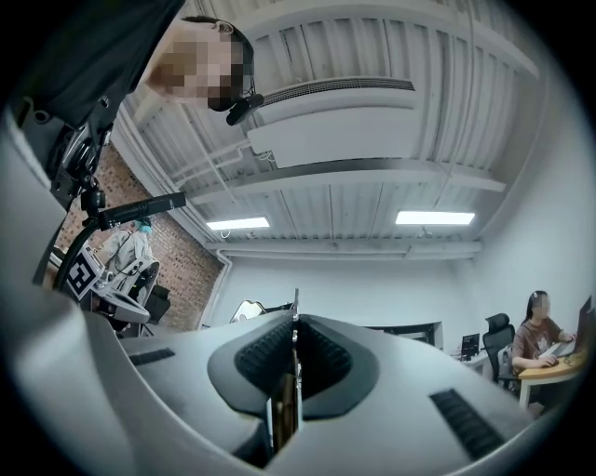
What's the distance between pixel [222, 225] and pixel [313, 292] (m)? 1.90
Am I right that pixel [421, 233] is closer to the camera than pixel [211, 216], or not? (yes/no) yes
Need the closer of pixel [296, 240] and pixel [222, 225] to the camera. pixel [222, 225]
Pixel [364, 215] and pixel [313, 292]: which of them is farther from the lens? pixel [313, 292]
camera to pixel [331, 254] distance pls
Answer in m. 2.26
